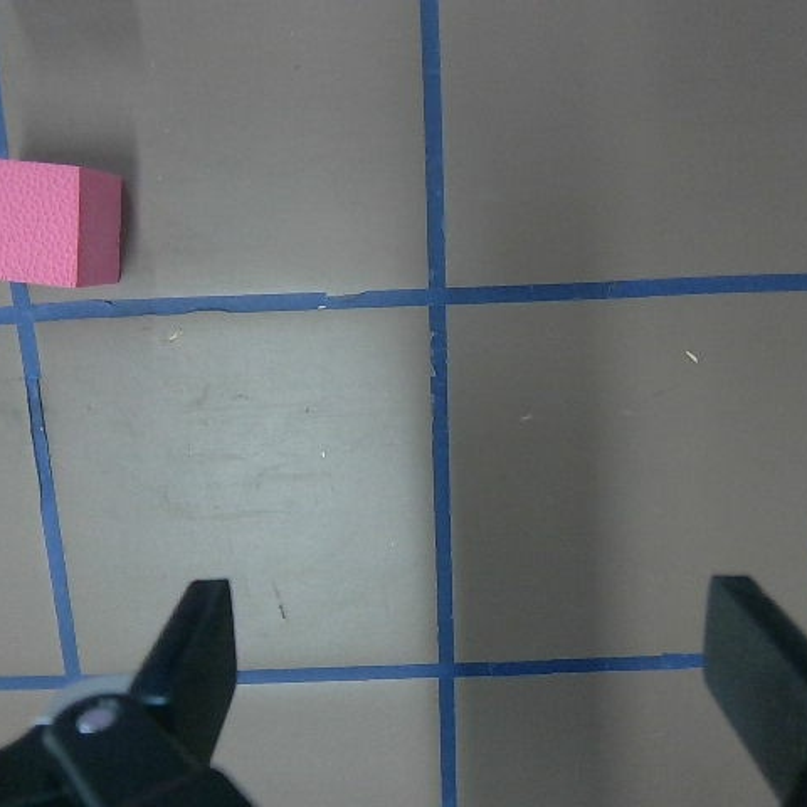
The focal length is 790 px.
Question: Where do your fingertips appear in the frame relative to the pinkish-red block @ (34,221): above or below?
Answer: below

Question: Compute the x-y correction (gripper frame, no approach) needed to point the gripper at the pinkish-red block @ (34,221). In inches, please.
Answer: 8.0 inches left, 3.1 inches up

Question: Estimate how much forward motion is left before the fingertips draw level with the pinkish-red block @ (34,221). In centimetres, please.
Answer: 24.2 centimetres

